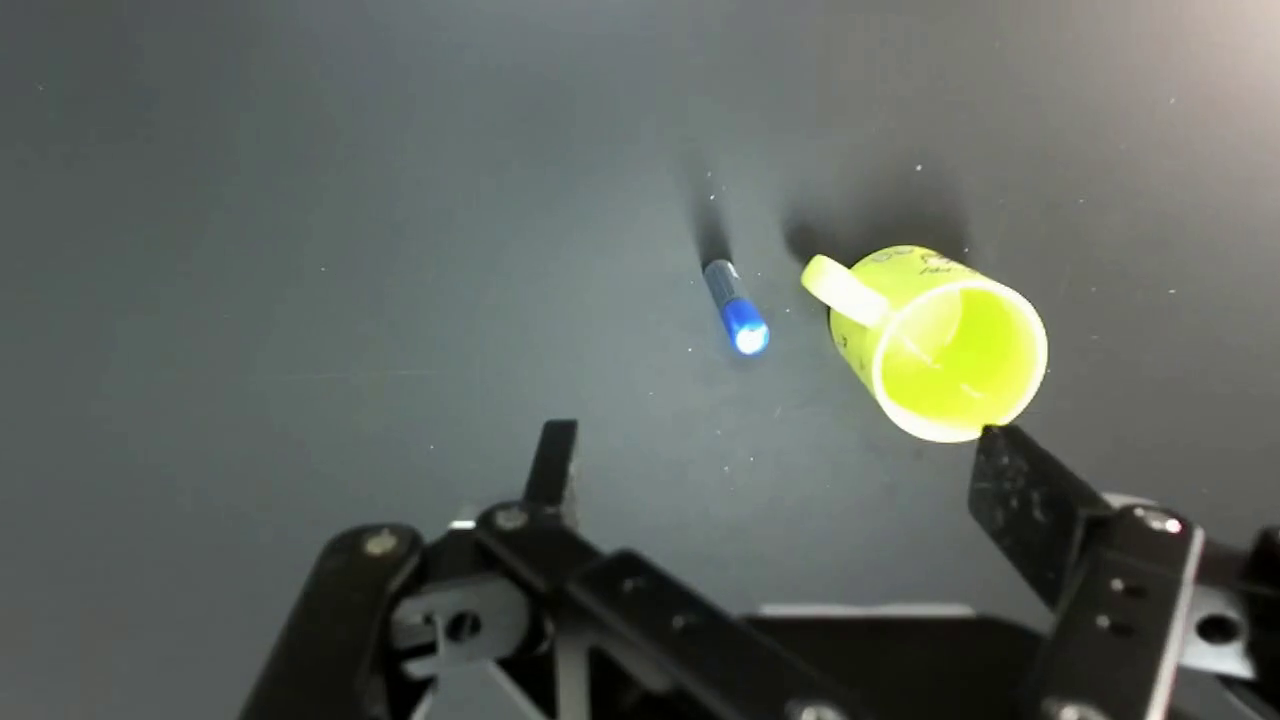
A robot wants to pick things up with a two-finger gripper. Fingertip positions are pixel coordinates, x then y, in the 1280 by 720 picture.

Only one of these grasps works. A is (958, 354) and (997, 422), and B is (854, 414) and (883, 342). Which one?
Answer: A

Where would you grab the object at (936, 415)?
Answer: [[842, 354], [1000, 269]]

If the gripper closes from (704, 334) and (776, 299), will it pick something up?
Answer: Yes

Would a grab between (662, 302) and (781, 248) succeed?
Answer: No

